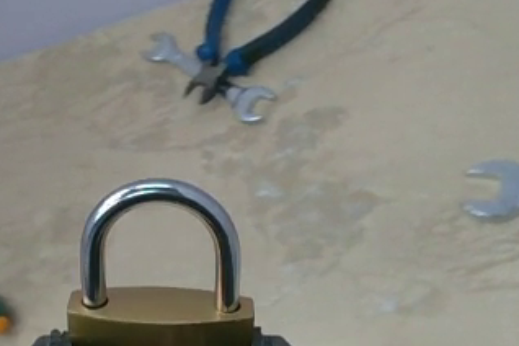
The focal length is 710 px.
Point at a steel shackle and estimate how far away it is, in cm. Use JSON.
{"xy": [155, 190], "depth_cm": 13.0}
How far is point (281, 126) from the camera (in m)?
0.584
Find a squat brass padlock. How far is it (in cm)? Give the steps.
Location: (160, 337)
Edges: (67, 311), (253, 311)
Apparent size = 253 − 67 = 186 px
True size ≈ 3.6 cm
Distance from the camera = focal length × true size / apparent size = 710 × 3.6 / 186 = 13.7 cm
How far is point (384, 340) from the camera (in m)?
0.467
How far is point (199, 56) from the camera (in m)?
0.640
